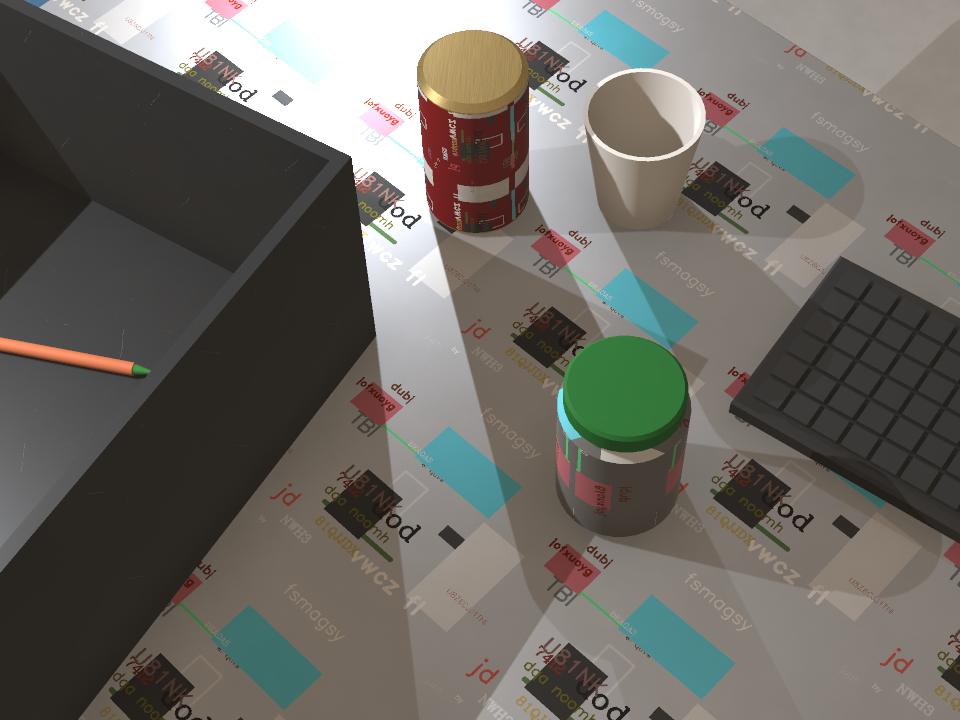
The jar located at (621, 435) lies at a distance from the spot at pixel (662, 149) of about 27.8 cm.
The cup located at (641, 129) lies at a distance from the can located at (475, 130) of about 13.7 cm.
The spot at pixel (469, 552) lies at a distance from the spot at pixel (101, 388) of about 24.7 cm.
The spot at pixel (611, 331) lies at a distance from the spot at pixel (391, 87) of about 24.5 cm.
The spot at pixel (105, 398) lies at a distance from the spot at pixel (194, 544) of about 12.7 cm.
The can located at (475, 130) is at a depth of 97.6 cm.
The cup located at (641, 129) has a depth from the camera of 106.2 cm.
